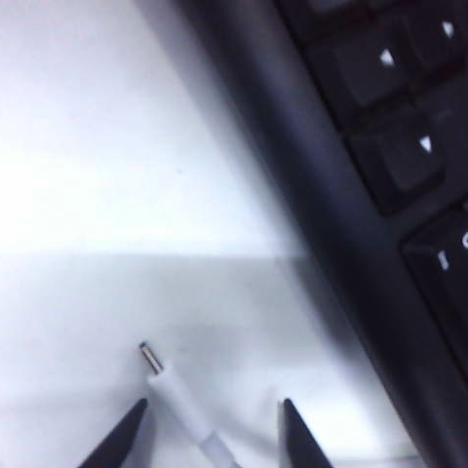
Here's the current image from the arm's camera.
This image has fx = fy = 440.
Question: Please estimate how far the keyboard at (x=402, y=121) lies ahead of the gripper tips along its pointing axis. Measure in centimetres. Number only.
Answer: 3.3

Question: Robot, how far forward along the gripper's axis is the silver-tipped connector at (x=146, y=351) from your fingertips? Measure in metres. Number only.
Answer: 0.010

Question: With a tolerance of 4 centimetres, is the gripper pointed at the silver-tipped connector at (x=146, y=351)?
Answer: yes

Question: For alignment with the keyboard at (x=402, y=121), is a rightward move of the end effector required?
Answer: yes

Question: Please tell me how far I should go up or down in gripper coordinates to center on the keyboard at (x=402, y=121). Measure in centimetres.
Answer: up by 5.2

